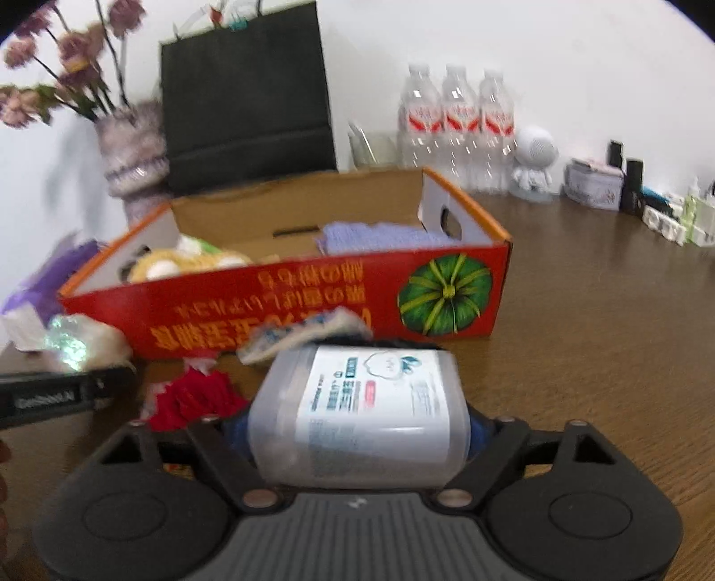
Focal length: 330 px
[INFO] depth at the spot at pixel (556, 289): 266mm
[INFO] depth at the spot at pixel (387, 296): 194mm
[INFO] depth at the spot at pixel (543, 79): 418mm
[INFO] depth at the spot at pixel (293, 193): 369mm
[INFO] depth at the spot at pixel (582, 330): 216mm
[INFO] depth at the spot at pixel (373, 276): 185mm
